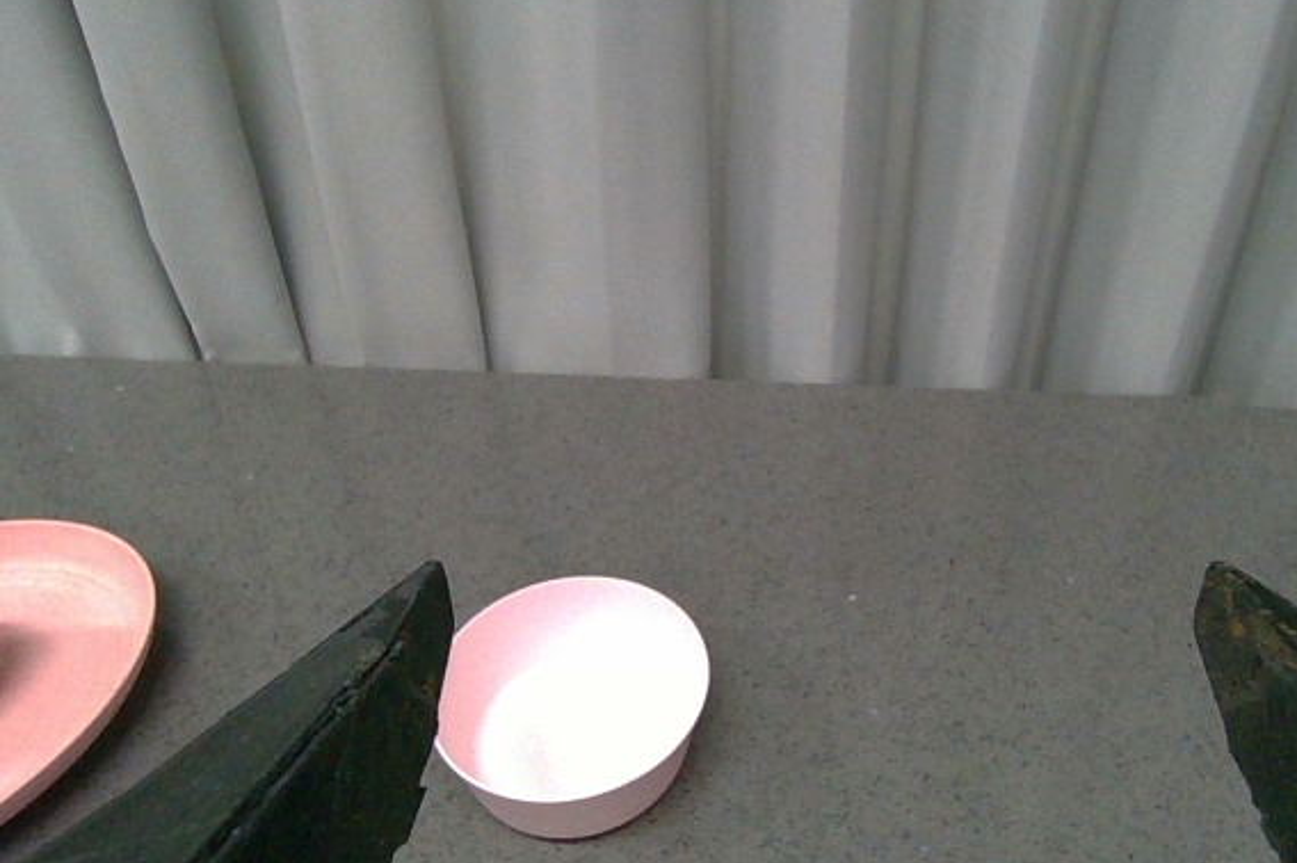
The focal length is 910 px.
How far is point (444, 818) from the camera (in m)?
0.392
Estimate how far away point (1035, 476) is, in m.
0.606
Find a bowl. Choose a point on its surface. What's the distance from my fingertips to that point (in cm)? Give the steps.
Where the fingertips would meet: pixel (803, 585), depth ~ 10.0 cm
Bowl: pixel (572, 704), depth ~ 43.7 cm
Ahead = object depth - fingertip depth = 43.7 - 10.0 = 33.7 cm
Right of the fingertips ~ -8.5 cm
Down from the fingertips ~ 13.3 cm
Distance = sqrt(ahead**2 + right**2 + down**2) = sqrt(33.7**2 + (-8.5)**2 + 13.3**2) = 37.2 cm
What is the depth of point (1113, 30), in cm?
61.9
